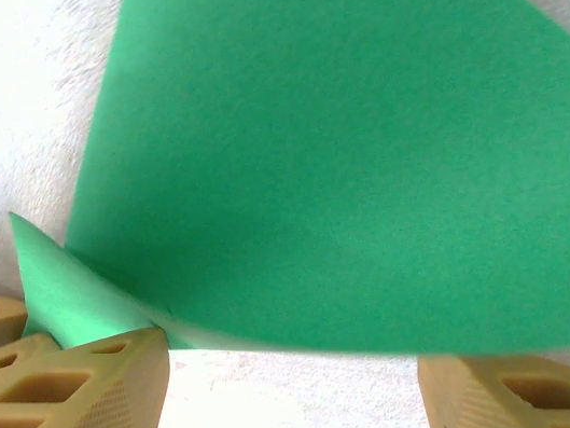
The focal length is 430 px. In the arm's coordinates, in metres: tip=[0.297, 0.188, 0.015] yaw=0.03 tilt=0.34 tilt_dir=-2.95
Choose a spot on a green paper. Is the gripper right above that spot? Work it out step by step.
Green paper: at (352, 150)
Where the gripper would land: (306, 325)
Offset right in the picture ≈ 0.008 m
Offset up in the picture ≈ 0.047 m
Picture right, in the arm's axes = (cos(yaw), sin(yaw)) = (cos(0.03), sin(0.03)) = (1.000, 0.030)
Picture up, in the arm's axes = (-sin(yaw), cos(yaw)) = (-0.030, 1.000)
Move = offset right × picture right + offset up × picture up = 0.008 × (1.000, 0.030) + 0.047 × (-0.030, 1.000) = (0.007, 0.047) m
Goal = tip + move = (0.297, 0.188) + (0.007, 0.047) = (0.304, 0.235) m
Distance to move = √(0.007² + 0.047²) = 0.048 m
Lined up (within 0.02 m)? 0.048 ≥ 0.02, so no
